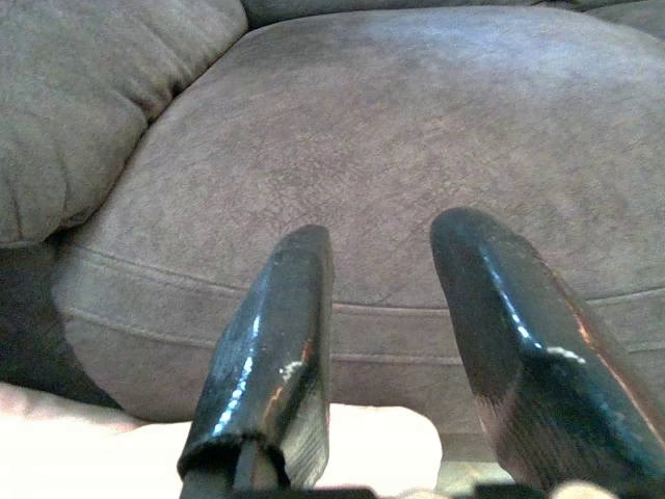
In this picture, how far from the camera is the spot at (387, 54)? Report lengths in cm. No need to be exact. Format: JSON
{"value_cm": 36}
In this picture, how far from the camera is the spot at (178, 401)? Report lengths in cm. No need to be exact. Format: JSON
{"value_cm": 29}
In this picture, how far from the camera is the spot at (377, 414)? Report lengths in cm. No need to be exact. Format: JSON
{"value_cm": 26}
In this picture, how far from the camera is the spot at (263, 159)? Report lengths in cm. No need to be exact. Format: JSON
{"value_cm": 28}
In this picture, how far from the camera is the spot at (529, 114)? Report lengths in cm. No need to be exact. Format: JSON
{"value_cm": 28}
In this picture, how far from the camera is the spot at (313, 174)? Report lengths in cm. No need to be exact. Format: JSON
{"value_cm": 26}
